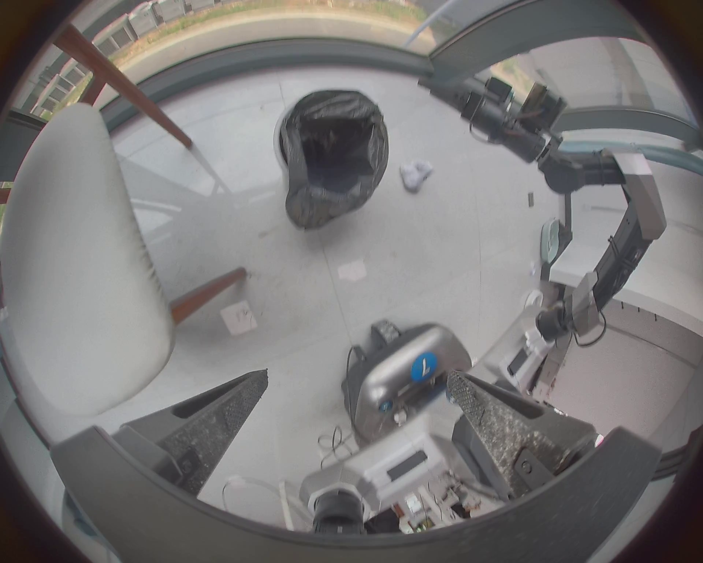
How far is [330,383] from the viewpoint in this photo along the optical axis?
0.72m

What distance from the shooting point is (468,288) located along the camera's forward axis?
91.6 centimetres

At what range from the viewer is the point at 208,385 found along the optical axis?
537mm

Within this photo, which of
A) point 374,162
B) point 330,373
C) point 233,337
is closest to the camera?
point 374,162

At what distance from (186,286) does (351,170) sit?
1.823ft

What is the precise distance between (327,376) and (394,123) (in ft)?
3.29

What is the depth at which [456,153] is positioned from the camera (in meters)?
0.69

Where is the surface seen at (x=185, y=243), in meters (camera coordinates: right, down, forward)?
(-0.473, -0.110, 0.431)

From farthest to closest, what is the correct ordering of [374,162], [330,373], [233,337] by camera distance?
[330,373] > [233,337] > [374,162]

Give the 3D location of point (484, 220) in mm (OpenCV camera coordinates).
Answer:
(710, -325, 859)

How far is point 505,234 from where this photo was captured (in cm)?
96.7

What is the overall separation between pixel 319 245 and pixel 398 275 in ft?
1.07

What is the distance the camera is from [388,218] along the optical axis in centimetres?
65.0

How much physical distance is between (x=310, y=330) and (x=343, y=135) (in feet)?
1.91

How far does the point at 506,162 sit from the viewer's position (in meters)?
0.85

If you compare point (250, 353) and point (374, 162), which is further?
point (250, 353)

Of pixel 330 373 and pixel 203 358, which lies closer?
pixel 203 358

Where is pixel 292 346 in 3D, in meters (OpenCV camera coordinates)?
(-0.205, 0.226, 0.626)

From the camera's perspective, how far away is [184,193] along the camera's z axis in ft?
1.30

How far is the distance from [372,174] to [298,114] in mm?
181

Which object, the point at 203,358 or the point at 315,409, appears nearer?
the point at 203,358

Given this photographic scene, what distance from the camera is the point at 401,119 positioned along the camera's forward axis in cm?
56.8

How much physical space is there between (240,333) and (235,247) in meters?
0.27
